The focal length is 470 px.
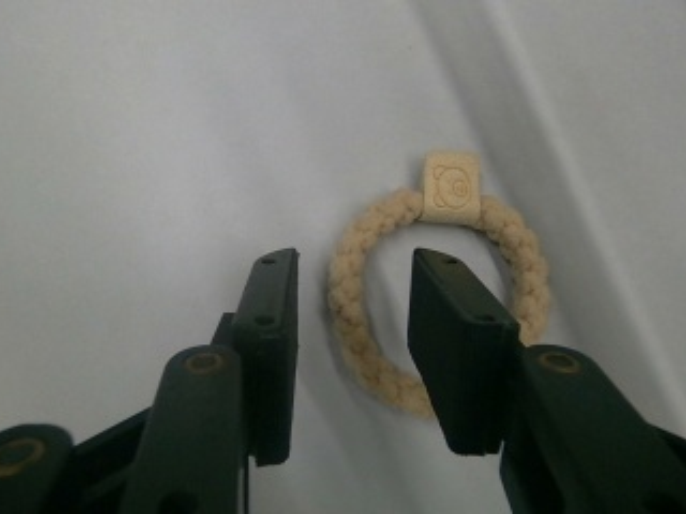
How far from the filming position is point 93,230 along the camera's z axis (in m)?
0.113

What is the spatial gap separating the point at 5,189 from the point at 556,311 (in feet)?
0.468

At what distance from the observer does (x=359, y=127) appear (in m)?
0.121

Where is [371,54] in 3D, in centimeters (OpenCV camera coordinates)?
(0.7, -5.3, 12.3)

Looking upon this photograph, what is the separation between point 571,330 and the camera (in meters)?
0.122

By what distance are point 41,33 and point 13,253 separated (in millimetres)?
57

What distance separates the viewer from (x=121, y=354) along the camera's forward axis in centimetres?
11.1

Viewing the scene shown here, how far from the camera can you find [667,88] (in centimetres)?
12.9

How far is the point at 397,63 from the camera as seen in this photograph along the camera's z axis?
123mm

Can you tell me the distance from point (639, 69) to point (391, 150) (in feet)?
0.235

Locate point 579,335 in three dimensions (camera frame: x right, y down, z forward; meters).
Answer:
(0.060, 0.020, 0.122)

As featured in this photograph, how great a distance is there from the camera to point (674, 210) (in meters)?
0.127

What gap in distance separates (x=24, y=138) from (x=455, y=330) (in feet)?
0.373

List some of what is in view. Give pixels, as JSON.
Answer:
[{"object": "ring", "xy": [348, 296]}]

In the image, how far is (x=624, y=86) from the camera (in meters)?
0.128
